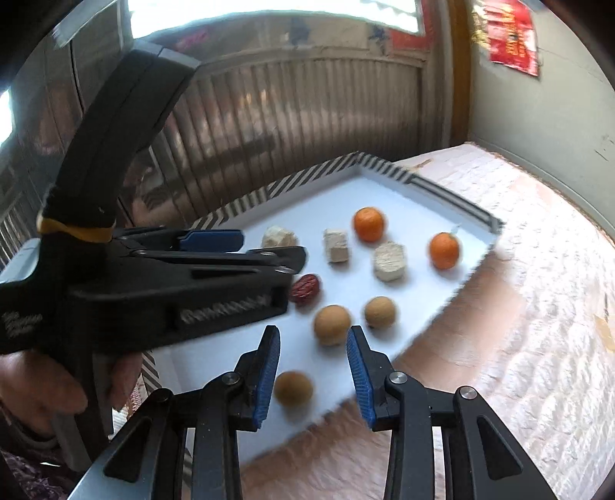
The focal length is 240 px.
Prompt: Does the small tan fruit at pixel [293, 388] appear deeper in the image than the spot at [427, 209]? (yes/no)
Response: no

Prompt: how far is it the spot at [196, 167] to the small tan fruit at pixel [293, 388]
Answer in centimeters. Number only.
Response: 33.3

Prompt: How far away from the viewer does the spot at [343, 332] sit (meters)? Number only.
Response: 0.150

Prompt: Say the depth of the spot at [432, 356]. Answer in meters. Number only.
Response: 0.143

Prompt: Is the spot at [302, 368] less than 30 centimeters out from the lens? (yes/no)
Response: yes

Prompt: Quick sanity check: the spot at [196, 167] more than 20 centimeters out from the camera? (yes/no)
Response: yes

